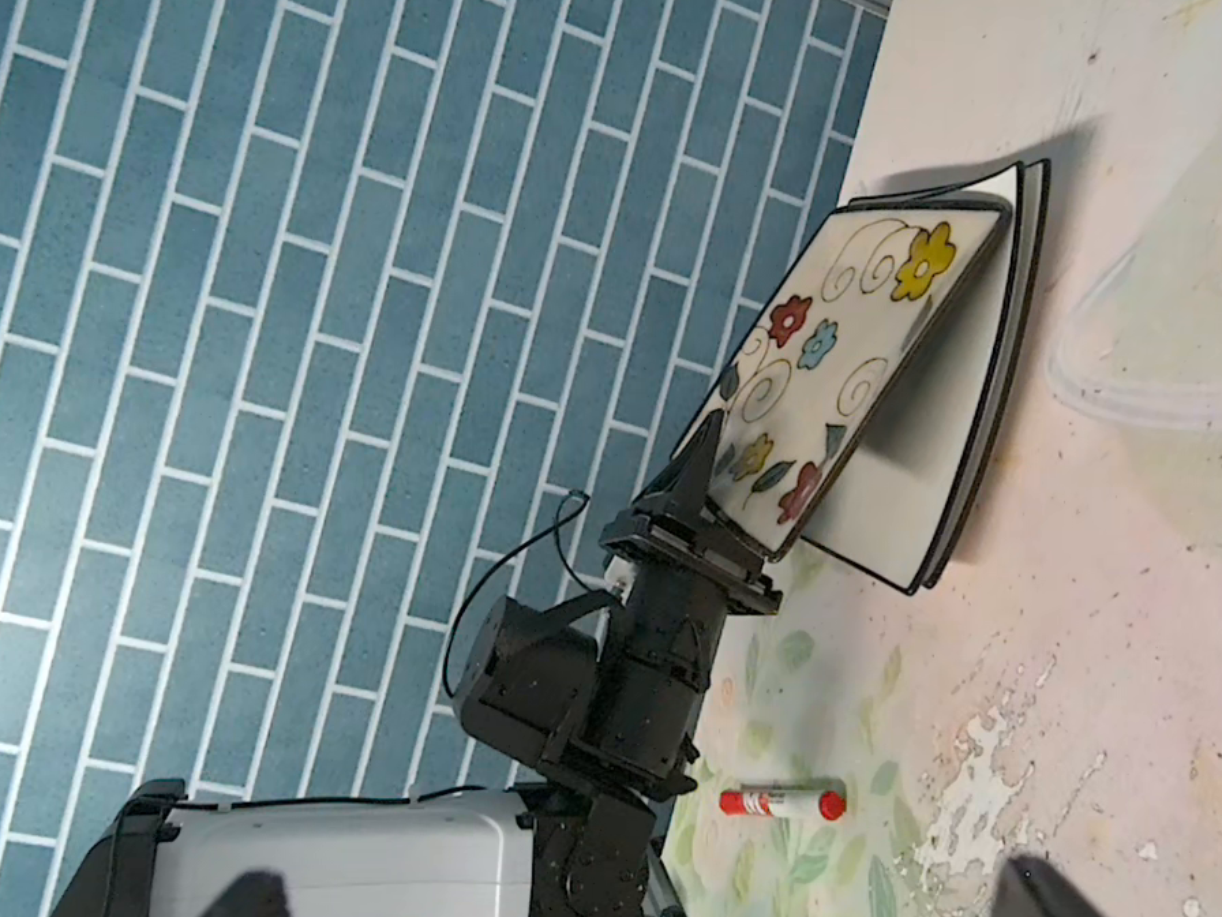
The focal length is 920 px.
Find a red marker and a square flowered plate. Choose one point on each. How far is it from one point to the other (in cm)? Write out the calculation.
Red marker: pixel (745, 803), depth ~ 63.6 cm
Square flowered plate: pixel (881, 268), depth ~ 53.7 cm
Gap in the image plane ~ 33.9 cm
Depth gap = 63.6 - 53.7 = 9.9 cm
Distance = sqrt(gap in the image plane**2 + depth gap**2) = sqrt(33.9**2 + 9.9**2) = 35.3 cm
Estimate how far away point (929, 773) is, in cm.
47.7
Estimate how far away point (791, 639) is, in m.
0.651
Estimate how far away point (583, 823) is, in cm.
46.1
